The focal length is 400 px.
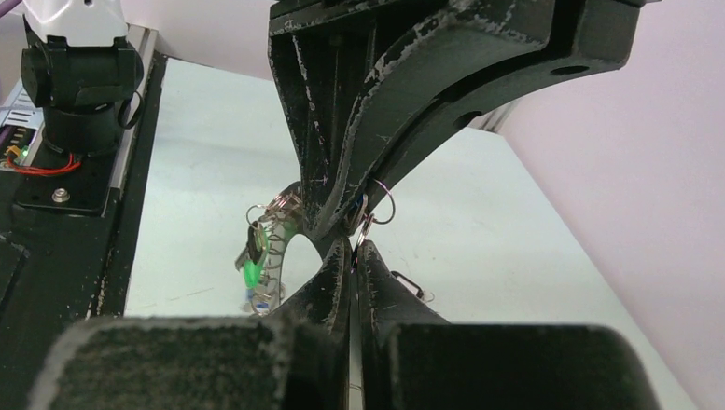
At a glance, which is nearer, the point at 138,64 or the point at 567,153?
the point at 138,64

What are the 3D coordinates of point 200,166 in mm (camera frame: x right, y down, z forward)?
(-201, -48, 493)

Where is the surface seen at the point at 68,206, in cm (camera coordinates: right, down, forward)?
(-28.3, 0.1, 37.8)

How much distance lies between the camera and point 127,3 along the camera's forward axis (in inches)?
24.38

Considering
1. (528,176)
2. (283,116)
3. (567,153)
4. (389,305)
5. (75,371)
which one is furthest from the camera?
(528,176)

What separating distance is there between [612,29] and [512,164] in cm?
81.0

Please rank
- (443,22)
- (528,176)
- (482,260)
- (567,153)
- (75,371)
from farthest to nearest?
(528,176) → (567,153) → (482,260) → (443,22) → (75,371)

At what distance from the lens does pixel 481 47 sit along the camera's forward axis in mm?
72

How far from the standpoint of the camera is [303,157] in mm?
157

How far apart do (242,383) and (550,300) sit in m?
0.634

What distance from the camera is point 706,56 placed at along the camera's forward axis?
0.588m

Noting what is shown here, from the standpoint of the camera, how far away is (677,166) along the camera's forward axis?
1.993 ft

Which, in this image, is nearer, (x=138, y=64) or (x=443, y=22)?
(x=443, y=22)

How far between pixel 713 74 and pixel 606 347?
0.759m

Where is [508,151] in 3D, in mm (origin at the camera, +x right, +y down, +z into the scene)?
(318, -117, 879)

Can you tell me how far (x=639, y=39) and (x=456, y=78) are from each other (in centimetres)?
78.0

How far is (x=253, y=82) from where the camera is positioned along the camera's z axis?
66.8cm

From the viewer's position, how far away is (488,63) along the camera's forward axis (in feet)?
0.268

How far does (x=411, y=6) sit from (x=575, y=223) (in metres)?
0.784

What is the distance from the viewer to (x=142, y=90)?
21.35 inches

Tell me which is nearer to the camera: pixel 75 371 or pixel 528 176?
pixel 75 371

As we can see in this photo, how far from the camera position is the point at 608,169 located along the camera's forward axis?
27.73 inches

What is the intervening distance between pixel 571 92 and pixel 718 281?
407 mm
